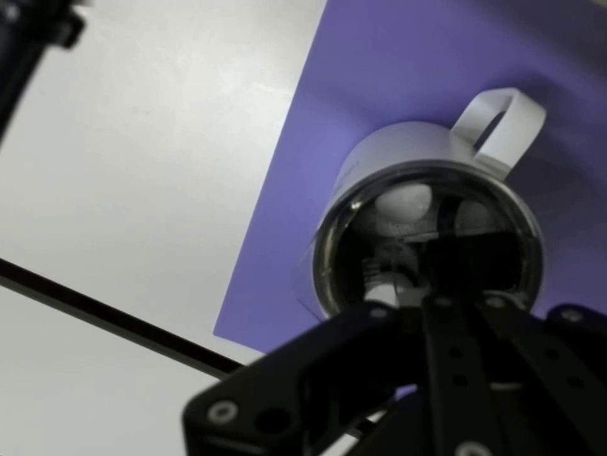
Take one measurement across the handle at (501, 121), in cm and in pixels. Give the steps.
Actual size ≈ 2.9 cm
Edge pixels: (475, 157), (523, 93)
Size in the image = sqrt((523 - 475)^2 + (157 - 93)^2) = 80 px
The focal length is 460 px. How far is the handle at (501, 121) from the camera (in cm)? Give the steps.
Depth = focal length * actual size / size in the image = 460 * 2.9 / 80 = 16.7 cm
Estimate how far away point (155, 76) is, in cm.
24.5
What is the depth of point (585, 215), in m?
0.26
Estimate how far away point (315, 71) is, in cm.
23.9
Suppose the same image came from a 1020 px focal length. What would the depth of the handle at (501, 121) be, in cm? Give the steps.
Depth = focal length * actual size / size in the image = 1020 * 2.9 / 80 = 37.0 cm
